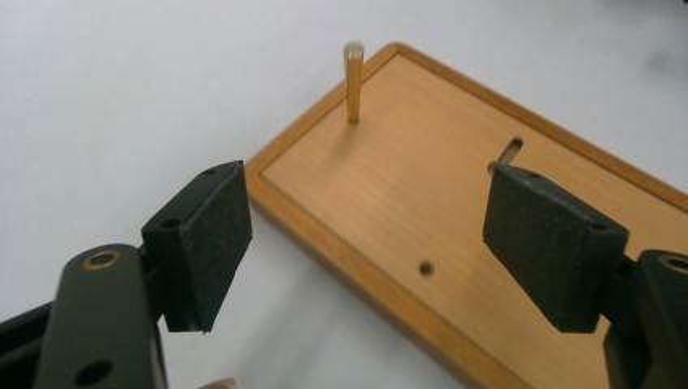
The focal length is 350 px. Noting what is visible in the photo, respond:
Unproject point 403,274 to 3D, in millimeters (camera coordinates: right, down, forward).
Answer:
(25, 34, 149)

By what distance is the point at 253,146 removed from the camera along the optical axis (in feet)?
0.602

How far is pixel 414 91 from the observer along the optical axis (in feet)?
0.662

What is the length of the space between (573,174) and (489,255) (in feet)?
0.223

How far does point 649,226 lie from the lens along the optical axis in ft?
0.537

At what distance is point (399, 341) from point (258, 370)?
0.055m

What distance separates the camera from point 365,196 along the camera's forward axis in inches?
6.62

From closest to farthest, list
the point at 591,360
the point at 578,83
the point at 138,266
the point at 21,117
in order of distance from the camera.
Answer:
1. the point at 138,266
2. the point at 591,360
3. the point at 21,117
4. the point at 578,83

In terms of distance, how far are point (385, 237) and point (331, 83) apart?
102 millimetres

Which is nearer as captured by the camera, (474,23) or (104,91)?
(104,91)

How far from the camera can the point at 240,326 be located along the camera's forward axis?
139 millimetres

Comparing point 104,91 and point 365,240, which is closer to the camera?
point 365,240

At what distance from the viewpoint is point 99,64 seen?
0.211 metres

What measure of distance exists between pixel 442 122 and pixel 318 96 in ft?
0.232

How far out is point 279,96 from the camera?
20.1 centimetres

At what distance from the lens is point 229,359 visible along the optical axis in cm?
13.4

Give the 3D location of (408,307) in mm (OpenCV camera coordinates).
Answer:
(25, 45, 140)

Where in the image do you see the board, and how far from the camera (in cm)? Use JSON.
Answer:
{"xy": [390, 213], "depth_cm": 16.4}
